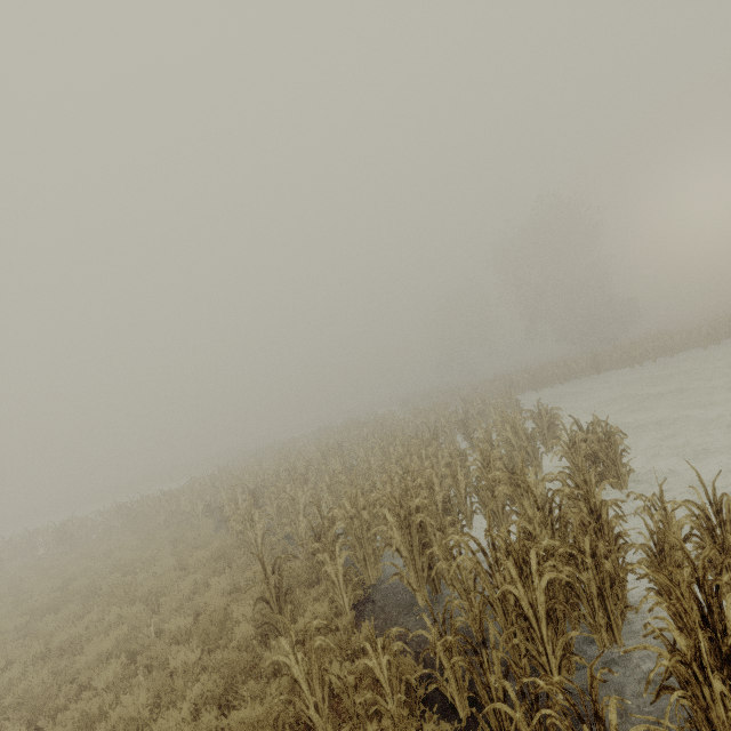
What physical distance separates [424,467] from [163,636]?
23.7 feet

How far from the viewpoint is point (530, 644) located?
430 cm

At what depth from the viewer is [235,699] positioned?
523 cm

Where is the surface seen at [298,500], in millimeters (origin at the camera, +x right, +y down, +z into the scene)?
(-2104, 4261, 11508)

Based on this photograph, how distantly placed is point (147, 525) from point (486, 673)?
2008 cm

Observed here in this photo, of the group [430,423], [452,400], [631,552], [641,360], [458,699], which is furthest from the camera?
[452,400]

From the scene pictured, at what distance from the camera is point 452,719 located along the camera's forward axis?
4.16 metres

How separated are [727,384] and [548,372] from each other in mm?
12688

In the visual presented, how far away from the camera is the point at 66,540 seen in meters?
20.5

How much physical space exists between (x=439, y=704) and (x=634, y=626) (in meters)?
2.73

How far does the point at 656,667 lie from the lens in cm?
257

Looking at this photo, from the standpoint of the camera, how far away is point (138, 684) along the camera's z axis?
20.7 feet

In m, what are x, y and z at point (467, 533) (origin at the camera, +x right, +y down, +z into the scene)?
(1.29, 2.12, 4.61)

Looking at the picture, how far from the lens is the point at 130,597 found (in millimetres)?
9773

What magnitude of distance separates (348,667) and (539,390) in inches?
1121

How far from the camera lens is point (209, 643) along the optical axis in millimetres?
6785

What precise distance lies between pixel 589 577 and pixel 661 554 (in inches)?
43.9

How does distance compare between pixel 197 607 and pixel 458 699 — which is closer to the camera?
pixel 458 699

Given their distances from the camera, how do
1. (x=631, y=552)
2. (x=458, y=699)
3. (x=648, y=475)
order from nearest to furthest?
(x=458, y=699) < (x=631, y=552) < (x=648, y=475)

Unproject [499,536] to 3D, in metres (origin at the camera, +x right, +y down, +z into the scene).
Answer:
(1.63, 2.07, 4.44)

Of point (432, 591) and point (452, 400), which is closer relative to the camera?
point (432, 591)

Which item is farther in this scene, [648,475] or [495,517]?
[648,475]
